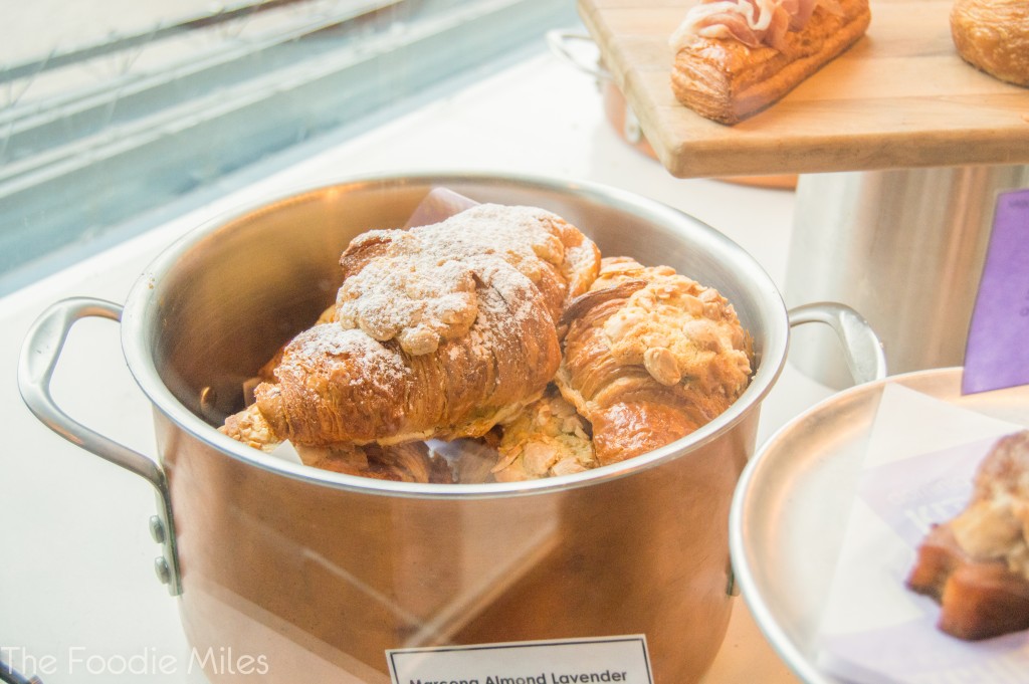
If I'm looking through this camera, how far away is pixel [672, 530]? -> Pixel [672, 530] has a depth from the camera of 52.1 centimetres.
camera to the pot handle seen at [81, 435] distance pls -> The pot handle seen at [81, 435] has a depth from the camera of 54.7 centimetres.
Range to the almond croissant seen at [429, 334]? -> The distance between the lens and the almond croissant seen at [429, 334] is 53.0 centimetres.
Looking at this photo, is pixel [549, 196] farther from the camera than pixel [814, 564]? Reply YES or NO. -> YES
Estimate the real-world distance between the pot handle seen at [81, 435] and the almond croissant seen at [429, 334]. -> Taking depth into account, the pot handle seen at [81, 435] and the almond croissant seen at [429, 334] are 14.0 centimetres apart.
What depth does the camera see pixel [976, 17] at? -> Looking through the camera, pixel [976, 17] is about 67.4 centimetres away.
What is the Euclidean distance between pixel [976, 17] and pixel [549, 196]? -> As the crow flies, pixel [976, 17] to pixel [549, 196] is 21.7 centimetres.
